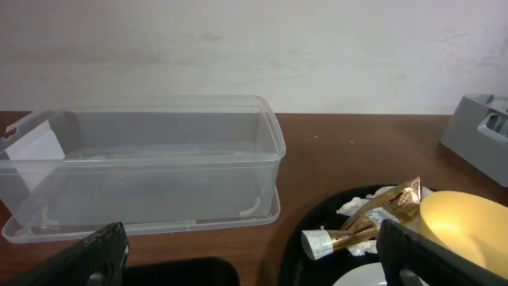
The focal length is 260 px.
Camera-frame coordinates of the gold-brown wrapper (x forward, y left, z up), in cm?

(30.0, -16.4, -7.3)

